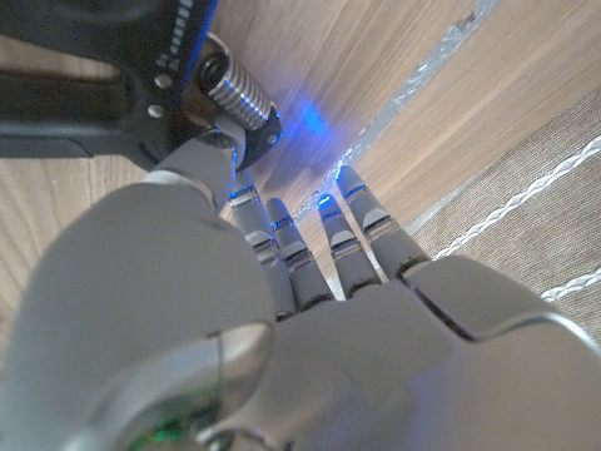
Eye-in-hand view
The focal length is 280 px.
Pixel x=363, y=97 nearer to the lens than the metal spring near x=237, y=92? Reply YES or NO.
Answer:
NO
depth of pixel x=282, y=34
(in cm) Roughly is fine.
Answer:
Estimated at 10 cm.
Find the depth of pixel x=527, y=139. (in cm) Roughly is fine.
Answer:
Maybe 26 cm.
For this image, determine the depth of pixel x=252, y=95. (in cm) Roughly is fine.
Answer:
It's about 11 cm away.
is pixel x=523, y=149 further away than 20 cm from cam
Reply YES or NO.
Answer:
YES
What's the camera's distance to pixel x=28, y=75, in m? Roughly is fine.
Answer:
That's 0.08 m.
